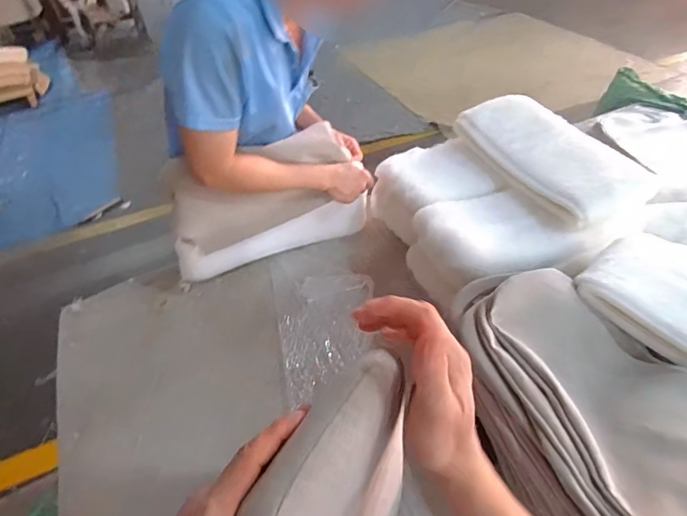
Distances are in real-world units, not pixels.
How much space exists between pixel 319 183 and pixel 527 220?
445mm

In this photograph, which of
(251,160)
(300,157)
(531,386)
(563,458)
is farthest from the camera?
(300,157)

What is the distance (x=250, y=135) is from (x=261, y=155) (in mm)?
55

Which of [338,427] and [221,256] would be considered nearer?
[338,427]

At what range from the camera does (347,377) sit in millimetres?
333

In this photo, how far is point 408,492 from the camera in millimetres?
653

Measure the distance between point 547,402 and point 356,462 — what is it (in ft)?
1.25

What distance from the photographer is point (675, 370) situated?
641 millimetres

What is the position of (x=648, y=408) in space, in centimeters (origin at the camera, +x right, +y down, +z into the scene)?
(43.3, 21.3, 61.4)

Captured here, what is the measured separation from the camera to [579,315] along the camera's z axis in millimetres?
711

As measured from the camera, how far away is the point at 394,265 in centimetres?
107.8

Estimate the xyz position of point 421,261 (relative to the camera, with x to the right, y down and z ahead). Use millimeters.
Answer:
(170, 7, 936)

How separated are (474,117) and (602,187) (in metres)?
0.38

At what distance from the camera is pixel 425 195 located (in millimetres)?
955

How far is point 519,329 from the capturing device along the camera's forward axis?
0.69m

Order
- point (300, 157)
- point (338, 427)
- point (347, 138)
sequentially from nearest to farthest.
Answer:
point (338, 427) → point (300, 157) → point (347, 138)

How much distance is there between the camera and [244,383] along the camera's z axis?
832 millimetres

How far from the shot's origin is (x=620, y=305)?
73.2 cm

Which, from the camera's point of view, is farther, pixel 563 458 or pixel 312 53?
pixel 312 53

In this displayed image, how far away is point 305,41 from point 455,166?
48.0 centimetres

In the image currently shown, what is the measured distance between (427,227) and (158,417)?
0.63m

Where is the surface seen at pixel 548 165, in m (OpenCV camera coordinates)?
(0.446, -0.202, 0.944)
